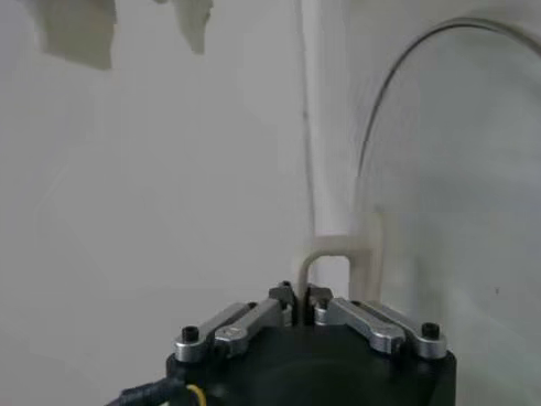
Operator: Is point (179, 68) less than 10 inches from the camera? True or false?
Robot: false
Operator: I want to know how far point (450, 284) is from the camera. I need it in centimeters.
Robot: 20.5 centimeters
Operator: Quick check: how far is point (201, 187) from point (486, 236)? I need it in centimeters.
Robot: 42.0 centimeters
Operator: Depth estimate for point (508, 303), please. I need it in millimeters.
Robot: 161 millimeters
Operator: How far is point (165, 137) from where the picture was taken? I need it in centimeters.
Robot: 51.4 centimeters
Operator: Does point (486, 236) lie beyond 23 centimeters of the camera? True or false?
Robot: false
